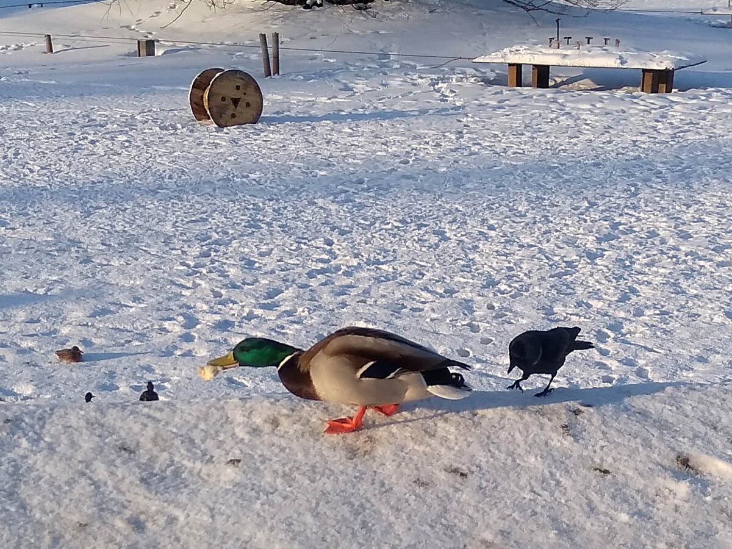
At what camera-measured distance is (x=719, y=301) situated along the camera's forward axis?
6.08 m

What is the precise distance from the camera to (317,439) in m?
2.66

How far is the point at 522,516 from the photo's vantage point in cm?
229

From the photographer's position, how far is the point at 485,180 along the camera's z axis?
9.34m

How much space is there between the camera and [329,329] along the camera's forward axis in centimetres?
569

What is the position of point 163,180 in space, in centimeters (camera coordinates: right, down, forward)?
(-204, -95, 941)

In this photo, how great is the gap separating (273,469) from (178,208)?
618cm

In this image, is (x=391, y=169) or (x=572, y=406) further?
(x=391, y=169)

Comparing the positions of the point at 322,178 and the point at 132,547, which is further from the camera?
the point at 322,178

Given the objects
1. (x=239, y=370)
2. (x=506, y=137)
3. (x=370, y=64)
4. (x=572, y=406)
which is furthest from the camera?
(x=370, y=64)

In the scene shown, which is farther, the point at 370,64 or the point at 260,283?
the point at 370,64

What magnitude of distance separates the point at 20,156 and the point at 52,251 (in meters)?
3.66

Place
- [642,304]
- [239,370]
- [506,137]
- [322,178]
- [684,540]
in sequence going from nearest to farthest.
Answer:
[684,540]
[239,370]
[642,304]
[322,178]
[506,137]

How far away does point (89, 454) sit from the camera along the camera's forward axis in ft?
8.44

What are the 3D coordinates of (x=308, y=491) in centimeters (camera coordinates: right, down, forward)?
(-15, 56, 240)

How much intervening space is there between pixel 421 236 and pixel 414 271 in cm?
89

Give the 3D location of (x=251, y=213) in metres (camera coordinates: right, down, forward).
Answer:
(-1.01, -0.54, 8.27)

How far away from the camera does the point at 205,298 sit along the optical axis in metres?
6.21

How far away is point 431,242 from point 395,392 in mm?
4858

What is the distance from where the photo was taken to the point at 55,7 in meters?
24.2

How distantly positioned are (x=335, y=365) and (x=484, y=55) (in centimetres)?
1574

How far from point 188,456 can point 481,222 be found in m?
5.64

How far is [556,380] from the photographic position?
4.82 metres
